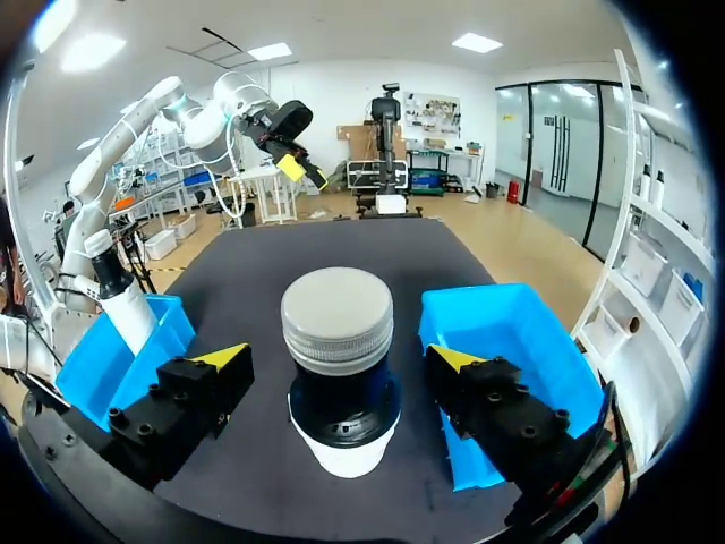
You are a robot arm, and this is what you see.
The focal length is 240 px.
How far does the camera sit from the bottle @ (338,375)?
70 mm.
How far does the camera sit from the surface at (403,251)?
523 mm.
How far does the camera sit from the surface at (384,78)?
3235 mm.
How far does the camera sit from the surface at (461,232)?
2417 mm.
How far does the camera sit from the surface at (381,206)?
2452 mm.
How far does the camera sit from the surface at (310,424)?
96 mm.
